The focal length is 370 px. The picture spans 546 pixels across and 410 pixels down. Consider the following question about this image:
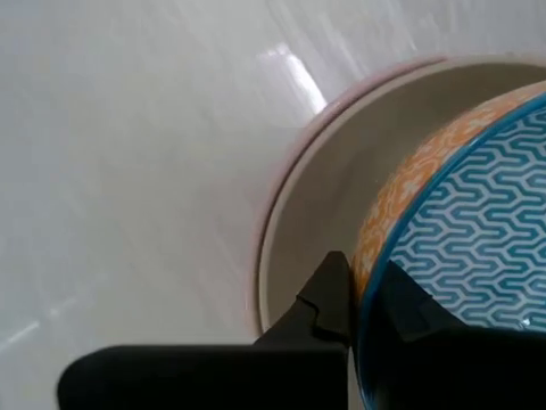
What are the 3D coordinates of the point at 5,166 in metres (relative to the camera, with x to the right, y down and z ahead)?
(-0.166, -0.024, 0.243)

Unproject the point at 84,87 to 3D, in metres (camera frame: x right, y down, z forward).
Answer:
(-0.116, -0.073, 0.238)

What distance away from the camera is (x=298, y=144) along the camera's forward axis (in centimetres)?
22.8

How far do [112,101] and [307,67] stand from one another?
0.407ft

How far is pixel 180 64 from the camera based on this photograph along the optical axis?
0.770ft

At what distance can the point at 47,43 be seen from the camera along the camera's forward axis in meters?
0.24

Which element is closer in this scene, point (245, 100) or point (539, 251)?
point (539, 251)

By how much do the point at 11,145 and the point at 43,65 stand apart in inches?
2.10

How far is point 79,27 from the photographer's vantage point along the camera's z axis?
23.7cm

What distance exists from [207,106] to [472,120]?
0.18 m

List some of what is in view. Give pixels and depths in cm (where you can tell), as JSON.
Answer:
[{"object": "smaller bowl", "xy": [487, 216], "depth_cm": 10.5}, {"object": "cream bowl", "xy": [322, 187]}]

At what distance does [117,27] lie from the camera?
0.23 metres

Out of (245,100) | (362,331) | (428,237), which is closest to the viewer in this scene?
(362,331)

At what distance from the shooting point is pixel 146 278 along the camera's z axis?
0.795ft

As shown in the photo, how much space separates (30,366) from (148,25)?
229 millimetres

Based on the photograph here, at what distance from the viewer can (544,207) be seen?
0.10 m

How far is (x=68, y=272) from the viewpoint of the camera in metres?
0.24

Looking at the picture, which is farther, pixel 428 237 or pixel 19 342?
pixel 19 342
